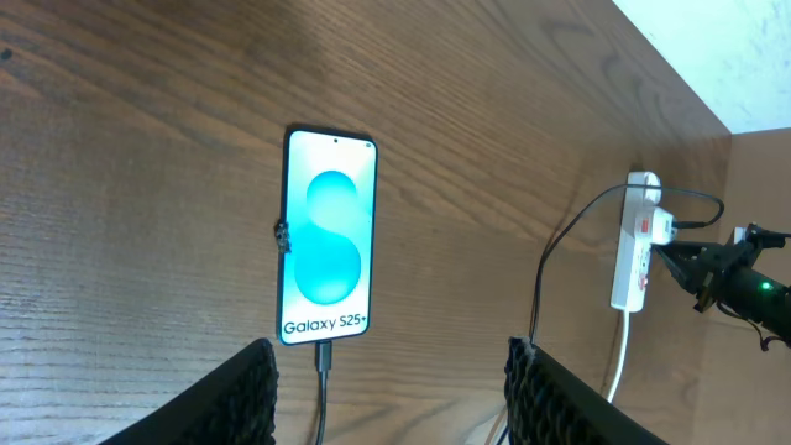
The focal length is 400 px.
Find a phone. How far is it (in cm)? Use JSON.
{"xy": [328, 204], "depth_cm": 30.1}
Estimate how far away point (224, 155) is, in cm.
26.5
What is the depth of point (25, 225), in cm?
20.9
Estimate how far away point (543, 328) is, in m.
0.490
